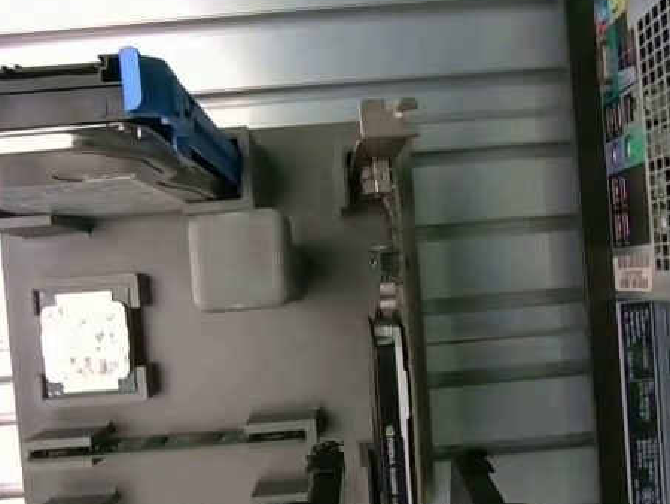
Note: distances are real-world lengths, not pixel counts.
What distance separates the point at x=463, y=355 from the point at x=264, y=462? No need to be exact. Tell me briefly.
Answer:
They're about 0.12 meters apart.
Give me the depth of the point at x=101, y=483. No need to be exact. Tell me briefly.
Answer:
0.31 meters, roughly.
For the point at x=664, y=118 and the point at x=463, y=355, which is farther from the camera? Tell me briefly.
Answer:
The point at x=463, y=355 sits farther back.
